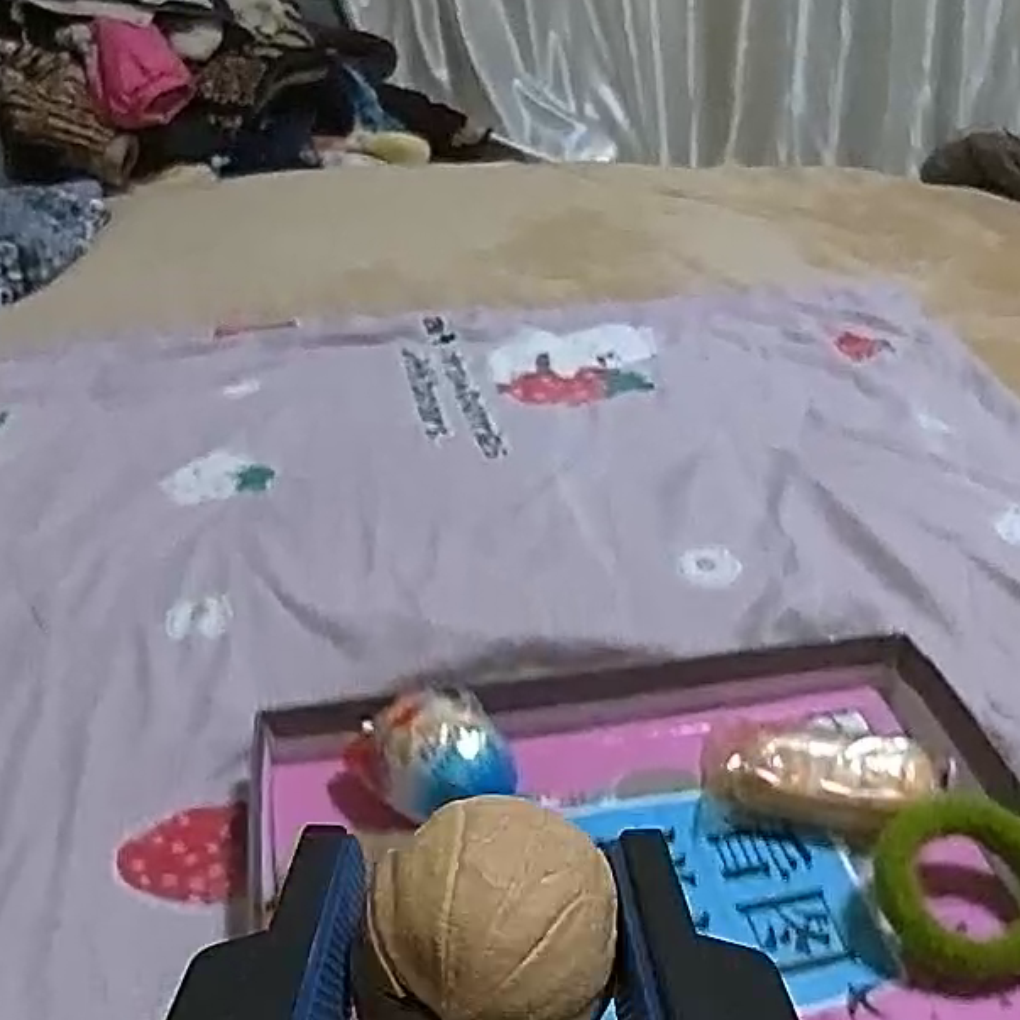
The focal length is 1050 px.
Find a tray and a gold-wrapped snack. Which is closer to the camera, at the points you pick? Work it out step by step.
Tray: at (608, 745), depth ~ 45.8 cm
Gold-wrapped snack: at (824, 775), depth ~ 40.3 cm
Compare the depths: 40.3 < 45.8
Closer: gold-wrapped snack
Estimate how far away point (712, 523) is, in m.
0.59
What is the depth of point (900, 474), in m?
0.64
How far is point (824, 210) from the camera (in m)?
1.32
